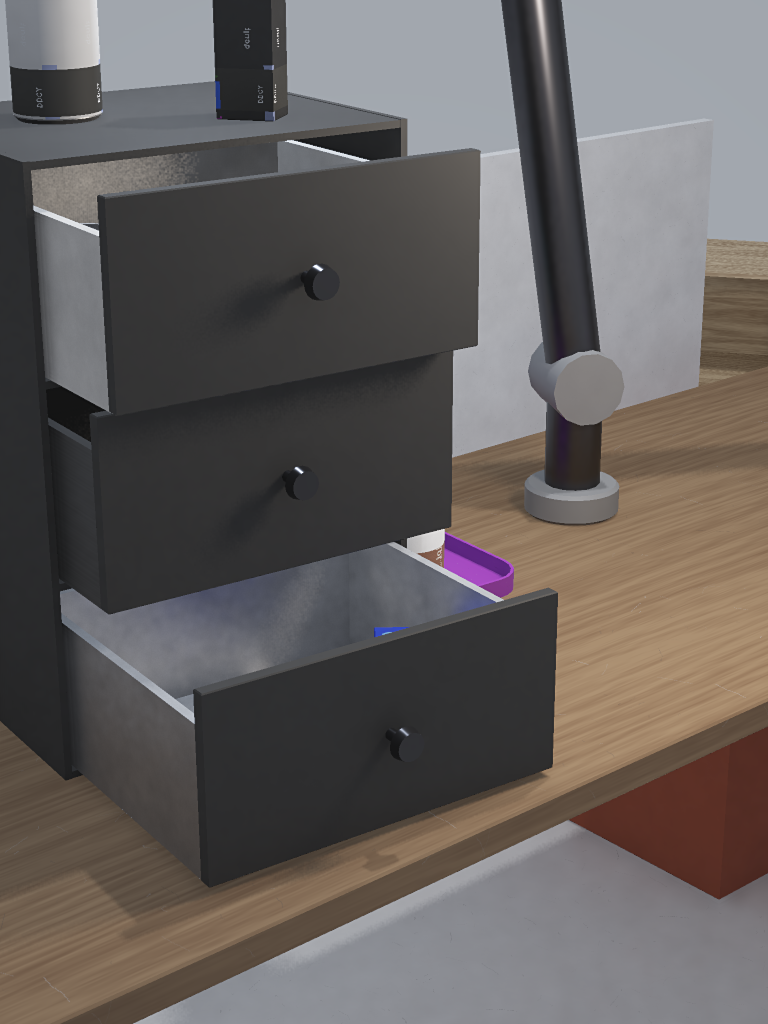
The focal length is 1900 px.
am i right that the spot at pixel [405, 605] is further from camera than the spot at pixel [608, 558]
no
For this image, determine the depth of the spot at pixel [98, 686]. (in cm) A rough figure will do.
151 cm
please estimate depth for the spot at pixel [536, 673]
(in cm) A rough figure will do.
154 cm
Distance between the spot at pixel [608, 558] and the spot at pixel [536, 673] please
(in cm) A rough figure will do.
52 cm
